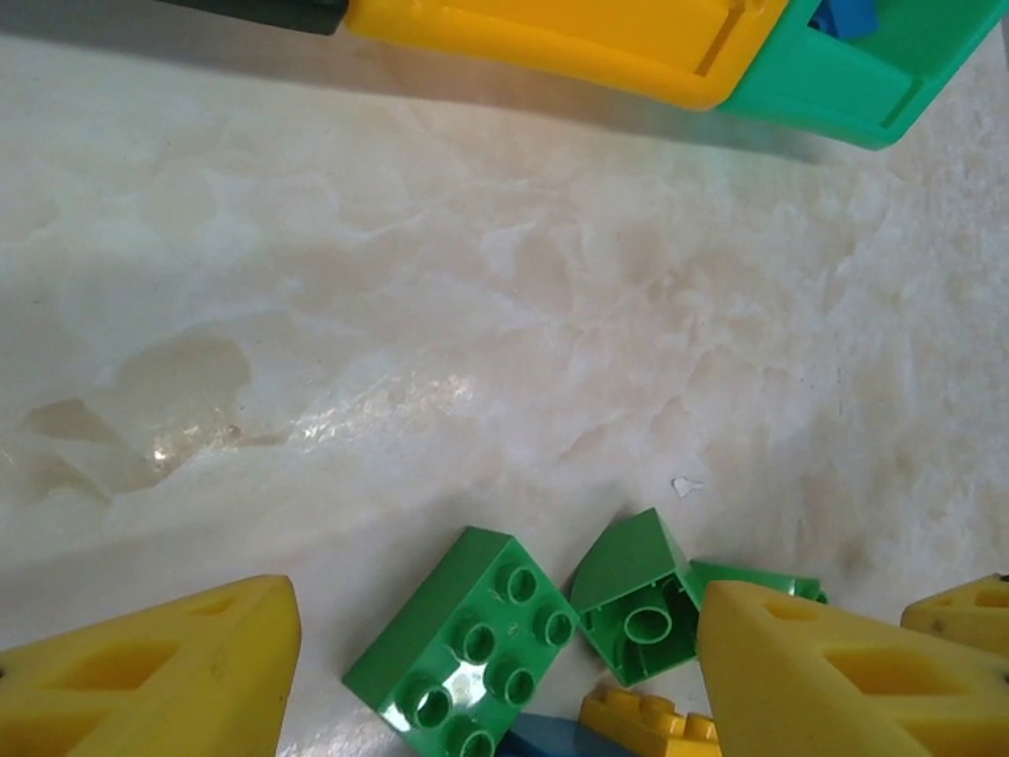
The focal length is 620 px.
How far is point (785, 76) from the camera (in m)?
0.191
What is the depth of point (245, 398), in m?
0.133
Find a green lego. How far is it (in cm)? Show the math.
Position in the image: (450, 674)
Opposite edges: (410, 598), (530, 698)
Span in the image = √((530 − 410)² + (698 − 598)²) = 156 px
Actual span ≈ 3.6 cm
Depth = focal length × actual span / span in the image = 620 × 3.6 / 156 = 14.3 cm
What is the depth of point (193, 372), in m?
0.127
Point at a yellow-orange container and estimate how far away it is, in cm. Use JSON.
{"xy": [681, 54], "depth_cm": 16.7}
